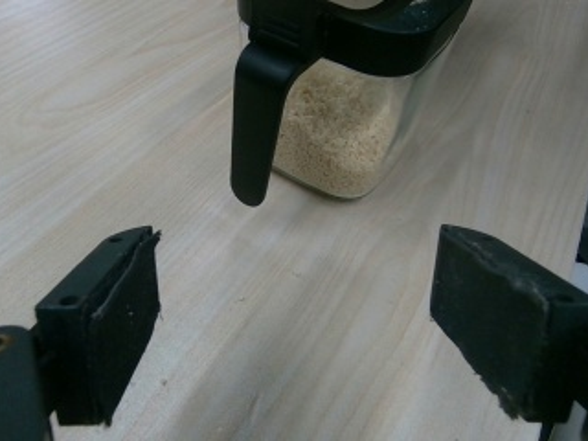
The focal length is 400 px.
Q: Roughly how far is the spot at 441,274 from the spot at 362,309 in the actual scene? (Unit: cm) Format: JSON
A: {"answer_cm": 6.3}
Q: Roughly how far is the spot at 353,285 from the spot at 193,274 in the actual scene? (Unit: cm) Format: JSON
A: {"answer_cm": 6.4}
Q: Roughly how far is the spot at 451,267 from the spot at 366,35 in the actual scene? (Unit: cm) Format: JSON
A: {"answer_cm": 7.3}
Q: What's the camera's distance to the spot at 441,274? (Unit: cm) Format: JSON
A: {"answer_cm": 9.7}
